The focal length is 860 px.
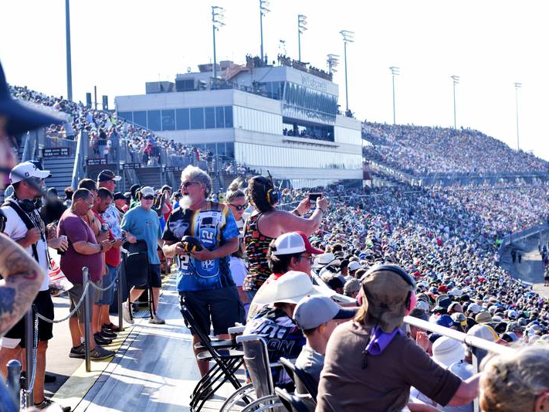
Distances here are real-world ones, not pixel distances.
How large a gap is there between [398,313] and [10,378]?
1.64m

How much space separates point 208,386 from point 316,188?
56332mm

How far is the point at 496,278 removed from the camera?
119 ft

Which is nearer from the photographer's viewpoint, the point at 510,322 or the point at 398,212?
the point at 510,322

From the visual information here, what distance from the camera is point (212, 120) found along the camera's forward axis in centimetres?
5628

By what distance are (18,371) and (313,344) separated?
173cm

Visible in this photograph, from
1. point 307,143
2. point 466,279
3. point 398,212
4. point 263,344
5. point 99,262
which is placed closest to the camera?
point 263,344

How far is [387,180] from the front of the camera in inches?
3014

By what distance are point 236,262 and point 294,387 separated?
3.30 m

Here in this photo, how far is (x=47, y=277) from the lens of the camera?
19.6ft

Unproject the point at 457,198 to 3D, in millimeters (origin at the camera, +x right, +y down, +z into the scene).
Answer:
(15175, -641, 70823)

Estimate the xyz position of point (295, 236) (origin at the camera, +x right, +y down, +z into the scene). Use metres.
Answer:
(0.14, 0.21, 5.86)

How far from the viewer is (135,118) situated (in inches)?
2252

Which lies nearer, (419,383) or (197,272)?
(419,383)

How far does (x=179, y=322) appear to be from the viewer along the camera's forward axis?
35.5ft

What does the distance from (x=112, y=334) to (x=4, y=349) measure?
12.5 ft

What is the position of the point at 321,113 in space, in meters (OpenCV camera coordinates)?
(3.95, -7.77, 71.72)

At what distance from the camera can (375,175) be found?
77.6 m

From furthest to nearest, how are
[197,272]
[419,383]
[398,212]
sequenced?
[398,212] → [197,272] → [419,383]

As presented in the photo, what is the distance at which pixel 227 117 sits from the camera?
183 ft

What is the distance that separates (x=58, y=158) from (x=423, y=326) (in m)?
16.1

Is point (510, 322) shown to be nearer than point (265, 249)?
No

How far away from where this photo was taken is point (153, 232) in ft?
34.3
